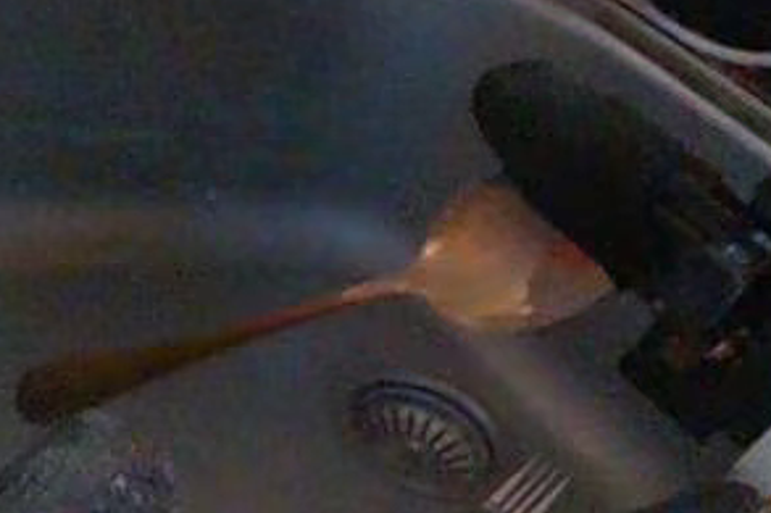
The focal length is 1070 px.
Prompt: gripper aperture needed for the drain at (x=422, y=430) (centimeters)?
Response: I'd put it at 8.5 cm.

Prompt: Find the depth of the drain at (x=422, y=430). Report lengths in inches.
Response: It's about 22.8 in away.

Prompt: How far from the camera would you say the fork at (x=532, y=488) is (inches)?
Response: 22.4 in or so.

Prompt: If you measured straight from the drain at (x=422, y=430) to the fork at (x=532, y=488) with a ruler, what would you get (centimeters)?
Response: approx 6.7 cm

